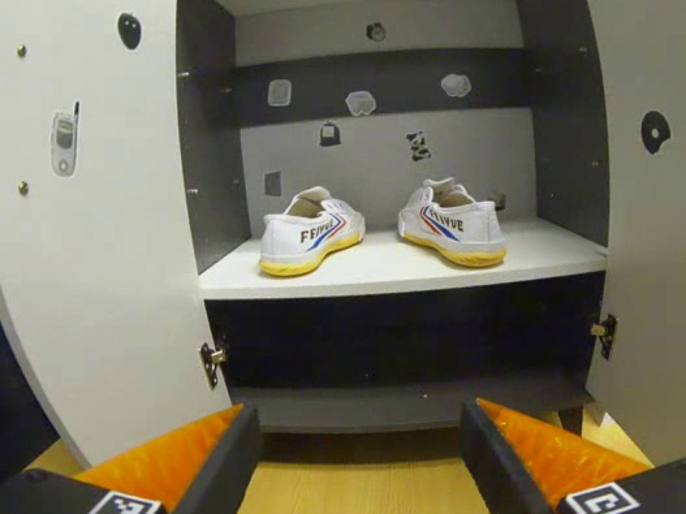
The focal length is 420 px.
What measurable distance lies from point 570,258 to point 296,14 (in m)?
0.583

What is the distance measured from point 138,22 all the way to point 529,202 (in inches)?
24.31

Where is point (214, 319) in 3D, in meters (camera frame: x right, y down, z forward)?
(-0.160, 0.091, 0.498)

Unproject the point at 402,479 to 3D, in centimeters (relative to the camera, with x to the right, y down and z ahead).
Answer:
(7.5, 33.2, 46.8)

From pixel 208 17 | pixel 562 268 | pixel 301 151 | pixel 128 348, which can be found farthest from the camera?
pixel 301 151

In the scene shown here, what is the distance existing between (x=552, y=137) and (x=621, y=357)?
34.5 centimetres

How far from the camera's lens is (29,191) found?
0.207m

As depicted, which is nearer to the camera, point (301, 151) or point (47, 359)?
point (47, 359)

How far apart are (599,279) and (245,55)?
0.635m

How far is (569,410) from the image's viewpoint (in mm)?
434

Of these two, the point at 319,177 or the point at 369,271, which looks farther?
the point at 319,177

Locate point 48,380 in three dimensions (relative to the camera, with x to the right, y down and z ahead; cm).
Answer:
(-19.5, 10.1, 21.6)

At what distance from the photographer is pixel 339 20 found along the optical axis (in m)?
0.570

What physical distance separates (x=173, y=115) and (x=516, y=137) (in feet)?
1.666

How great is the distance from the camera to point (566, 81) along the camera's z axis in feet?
1.382

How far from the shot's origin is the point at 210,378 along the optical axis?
1.499ft

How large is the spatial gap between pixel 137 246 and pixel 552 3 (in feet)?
1.930

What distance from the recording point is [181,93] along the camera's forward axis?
437mm

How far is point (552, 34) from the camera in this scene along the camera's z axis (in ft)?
1.395

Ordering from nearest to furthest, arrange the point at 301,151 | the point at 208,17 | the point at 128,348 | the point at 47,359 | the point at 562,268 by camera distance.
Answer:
the point at 47,359 → the point at 128,348 → the point at 562,268 → the point at 208,17 → the point at 301,151

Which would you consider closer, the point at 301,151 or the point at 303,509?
the point at 303,509

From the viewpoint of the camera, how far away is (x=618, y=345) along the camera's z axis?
0.349 meters

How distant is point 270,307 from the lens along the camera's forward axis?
2.301 ft
